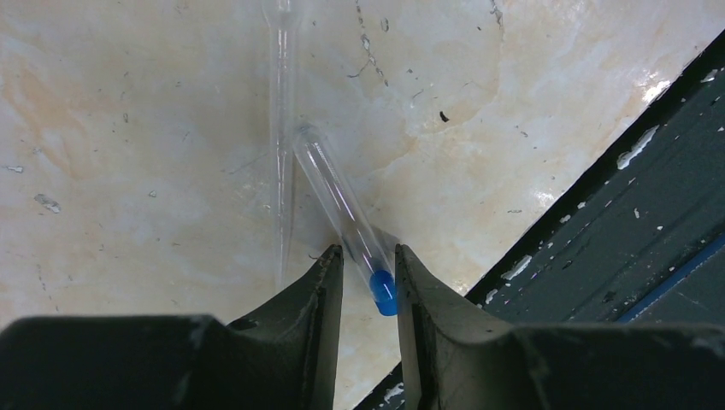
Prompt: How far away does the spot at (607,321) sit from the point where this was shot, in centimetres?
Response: 17.5

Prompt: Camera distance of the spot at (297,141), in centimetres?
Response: 13.1

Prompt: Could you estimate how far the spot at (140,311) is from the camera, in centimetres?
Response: 16.3

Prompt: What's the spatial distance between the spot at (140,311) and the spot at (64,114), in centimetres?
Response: 8.8

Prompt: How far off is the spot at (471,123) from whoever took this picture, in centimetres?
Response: 13.0

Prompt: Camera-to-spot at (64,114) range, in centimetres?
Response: 12.3

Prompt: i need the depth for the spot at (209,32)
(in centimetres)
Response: 11.4

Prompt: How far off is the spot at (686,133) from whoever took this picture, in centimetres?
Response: 13.4

